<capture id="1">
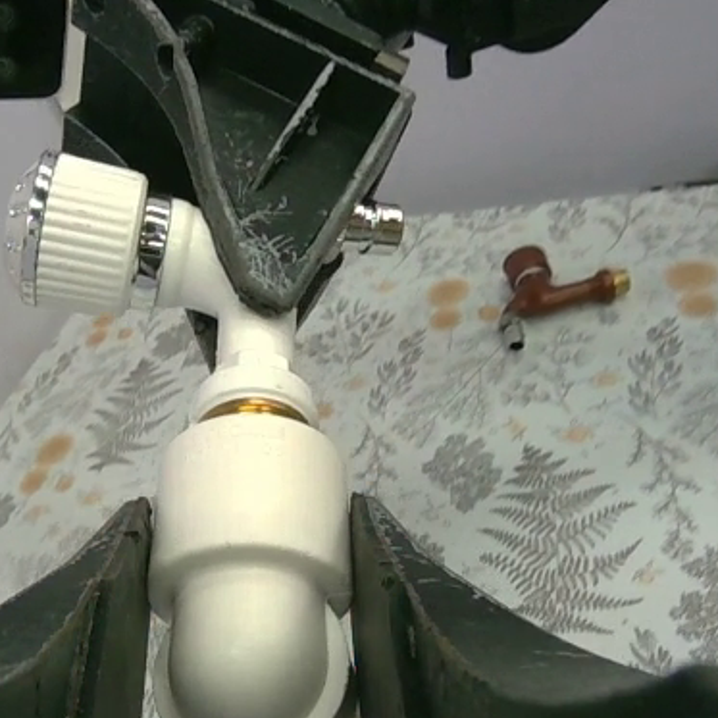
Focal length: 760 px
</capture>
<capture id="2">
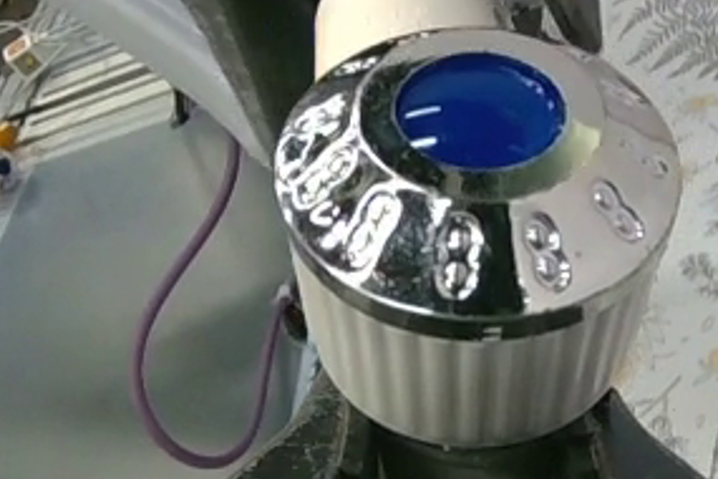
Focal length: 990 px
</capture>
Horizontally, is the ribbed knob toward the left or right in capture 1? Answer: left
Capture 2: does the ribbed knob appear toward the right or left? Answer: right
